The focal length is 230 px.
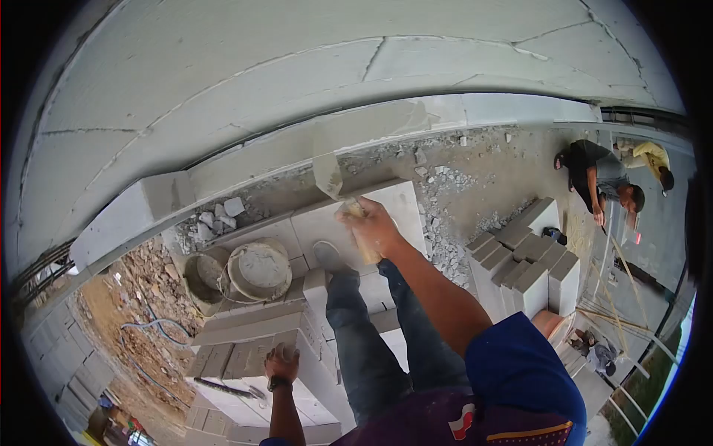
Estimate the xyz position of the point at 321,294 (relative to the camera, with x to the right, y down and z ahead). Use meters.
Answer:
(-0.147, 0.278, 0.912)

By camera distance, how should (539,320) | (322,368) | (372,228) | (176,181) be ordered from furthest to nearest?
1. (539,320)
2. (322,368)
3. (176,181)
4. (372,228)

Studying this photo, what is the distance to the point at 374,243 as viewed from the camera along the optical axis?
0.395 metres

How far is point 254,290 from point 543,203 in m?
1.981

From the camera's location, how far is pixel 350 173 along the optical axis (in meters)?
1.191

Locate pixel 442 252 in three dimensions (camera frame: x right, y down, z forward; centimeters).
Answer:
(53.1, 15.2, 134.6)

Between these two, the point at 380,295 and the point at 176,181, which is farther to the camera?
the point at 380,295

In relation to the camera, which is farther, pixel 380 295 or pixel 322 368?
pixel 380 295

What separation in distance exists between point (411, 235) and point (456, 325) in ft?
2.447

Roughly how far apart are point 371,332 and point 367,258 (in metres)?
0.390

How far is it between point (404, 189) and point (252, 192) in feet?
2.602

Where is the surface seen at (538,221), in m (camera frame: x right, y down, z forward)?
(1.285, -0.044, 1.233)

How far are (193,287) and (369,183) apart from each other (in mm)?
1070

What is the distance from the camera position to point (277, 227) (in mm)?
1043

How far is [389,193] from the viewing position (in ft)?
3.491

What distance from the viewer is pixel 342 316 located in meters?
0.741

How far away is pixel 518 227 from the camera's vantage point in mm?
1269

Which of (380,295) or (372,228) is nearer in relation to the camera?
(372,228)

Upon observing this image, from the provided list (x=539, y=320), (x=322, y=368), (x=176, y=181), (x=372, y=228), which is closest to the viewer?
(x=372, y=228)

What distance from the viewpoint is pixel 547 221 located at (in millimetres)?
1199

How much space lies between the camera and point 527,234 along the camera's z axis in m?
1.170

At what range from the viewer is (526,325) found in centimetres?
24.9

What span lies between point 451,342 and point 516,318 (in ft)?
0.453
